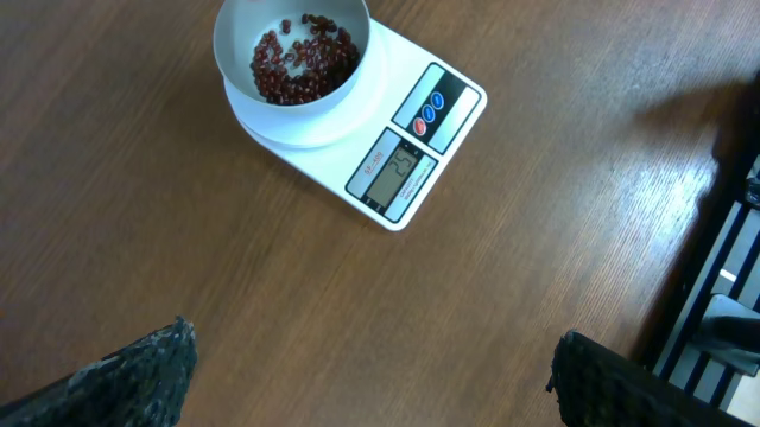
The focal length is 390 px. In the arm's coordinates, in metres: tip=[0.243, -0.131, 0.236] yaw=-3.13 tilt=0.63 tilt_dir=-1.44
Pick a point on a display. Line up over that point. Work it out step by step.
Display: pixel (401, 161)
Where the gripper would land: (401, 299)
Gap right in the picture ≈ 0.000 m
Gap up in the picture ≈ 0.119 m
Picture right, in the arm's axes = (cos(yaw), sin(yaw)) = (cos(-3.13), sin(-3.13)) = (-1.000, -0.012)
Picture up, in the arm's axes = (-sin(yaw), cos(yaw)) = (0.012, -1.000)
Move = gap right × picture right + gap up × picture up = 0.000 × (-1.000, -0.012) + 0.119 × (0.012, -1.000) = (0.001, -0.119) m
Goal = tip + move = (0.243, -0.131) + (0.001, -0.119) = (0.244, -0.250) m
Distance to move = √(0.001² + (-0.119)²) = 0.119 m
Lined up to begin with (within 0.02 m)? 0.119 ≥ 0.02, so no
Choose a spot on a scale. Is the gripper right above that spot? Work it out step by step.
Scale: pixel (373, 147)
Where the gripper would land: (401, 299)
Gap right in the picture ≈ -0.024 m
Gap up in the picture ≈ 0.130 m
Picture right, in the arm's axes = (cos(yaw), sin(yaw)) = (cos(-3.13), sin(-3.13)) = (-1.000, -0.012)
Picture up, in the arm's axes = (-sin(yaw), cos(yaw)) = (0.012, -1.000)
Move = gap right × picture right + gap up × picture up = -0.024 × (-1.000, -0.012) + 0.130 × (0.012, -1.000) = (0.026, -0.130) m
Goal = tip + move = (0.243, -0.131) + (0.026, -0.130) = (0.269, -0.261) m
Distance to move = √(0.026² + (-0.130)²) = 0.133 m
Lined up (within 0.02 m)? 0.133 ≥ 0.02, so no
